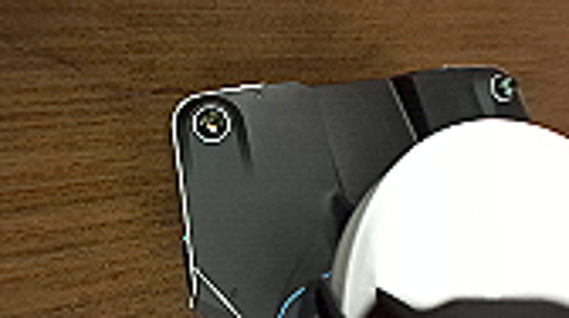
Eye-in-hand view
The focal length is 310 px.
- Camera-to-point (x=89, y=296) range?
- Close to 52.2 cm.
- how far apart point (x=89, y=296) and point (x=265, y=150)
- About 39.6 cm.
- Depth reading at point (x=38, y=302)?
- About 57.8 cm from the camera.
